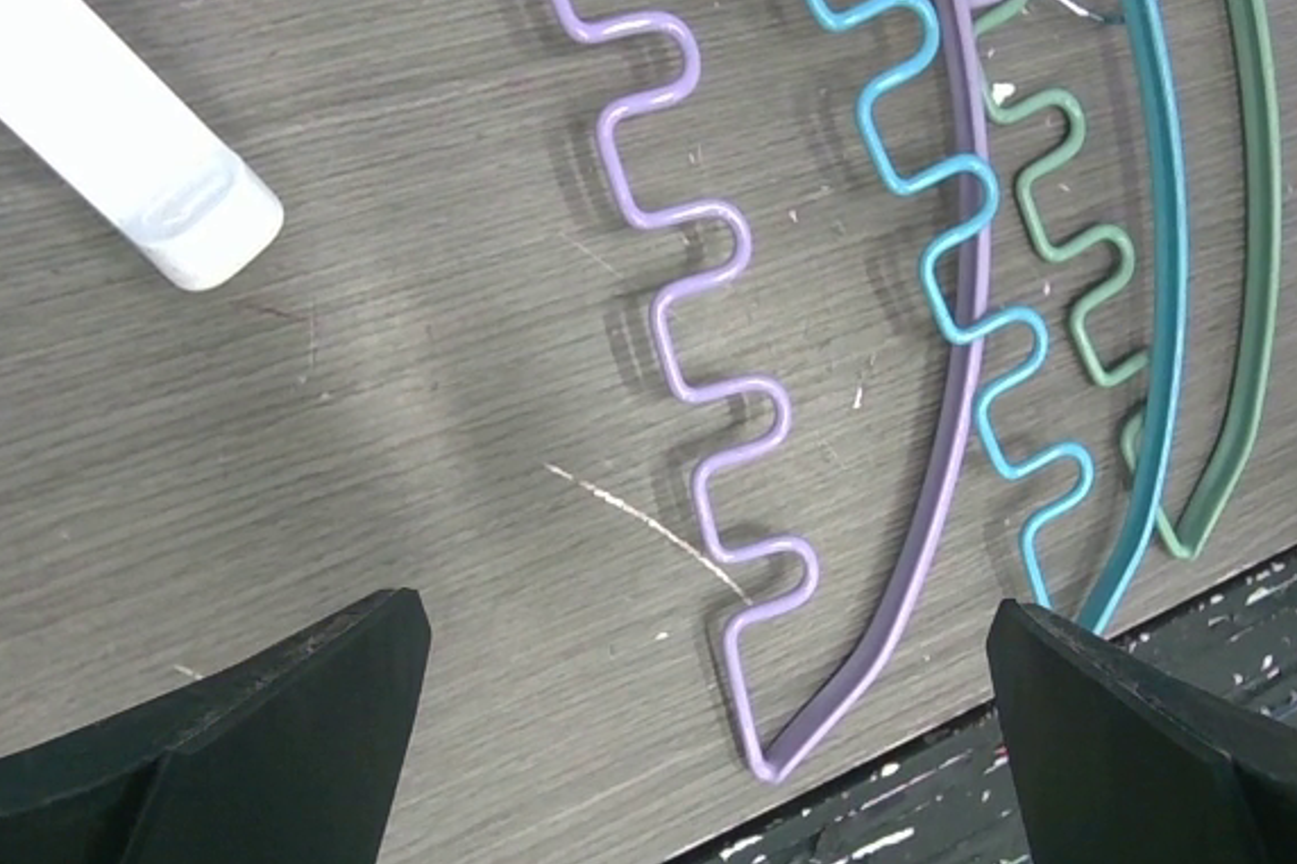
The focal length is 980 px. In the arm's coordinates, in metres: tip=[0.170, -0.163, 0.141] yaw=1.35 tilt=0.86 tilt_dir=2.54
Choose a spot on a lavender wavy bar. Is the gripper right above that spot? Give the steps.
Lavender wavy bar: at (776, 758)
Where the gripper would land: (521, 530)
Gap right in the image ≈ 0.076 m
Gap up in the image ≈ -0.074 m
Image right, in the arm's axes = (cos(yaw), sin(yaw)) = (cos(1.35), sin(1.35)) = (0.219, 0.976)
Image up, in the arm's axes = (-sin(yaw), cos(yaw)) = (-0.976, 0.219)
Move = gap right · image right + gap up · image up = 0.076 · (0.219, 0.976) + (-0.074) · (-0.976, 0.219) = (0.089, 0.058) m
Goal = tip + move = (0.170, -0.163) + (0.089, 0.058) = (0.259, -0.105) m
Distance to move = √(0.089² + 0.058²) = 0.106 m
Lined up (within 0.02 m)? 0.106 ≥ 0.02, so no
